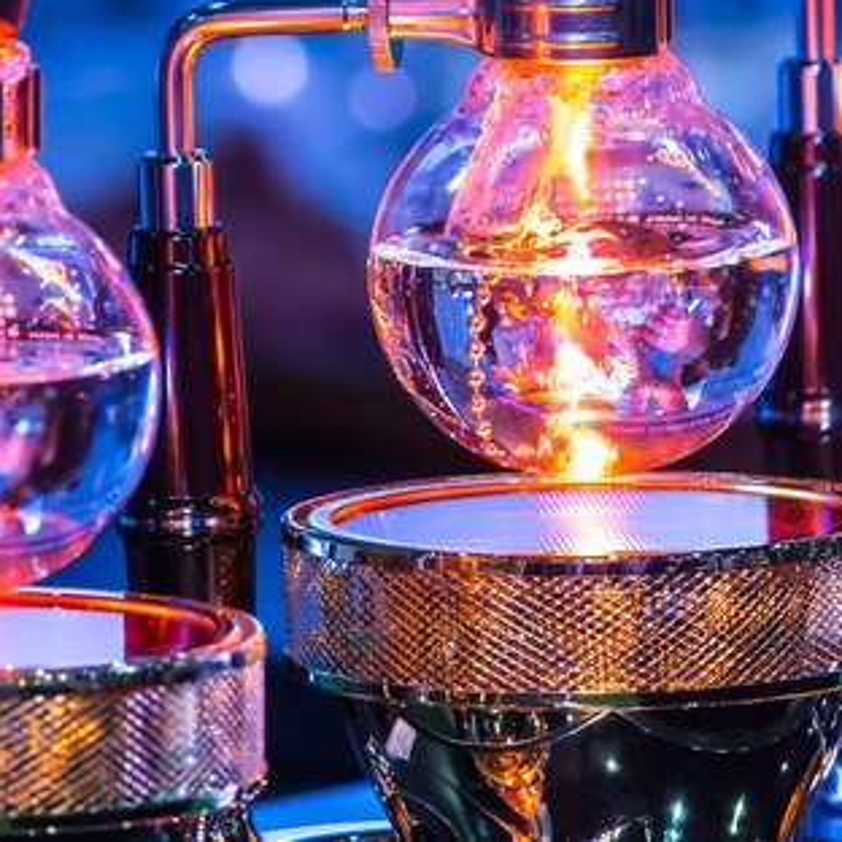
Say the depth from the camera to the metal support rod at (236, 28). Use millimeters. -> 1099 millimeters
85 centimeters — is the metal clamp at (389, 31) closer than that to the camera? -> No
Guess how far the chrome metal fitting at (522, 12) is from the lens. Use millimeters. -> 1050 millimeters
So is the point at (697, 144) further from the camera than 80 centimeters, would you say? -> Yes
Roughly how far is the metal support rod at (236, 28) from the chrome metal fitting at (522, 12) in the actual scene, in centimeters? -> 8.0 centimeters
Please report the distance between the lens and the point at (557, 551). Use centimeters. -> 102.0 centimeters
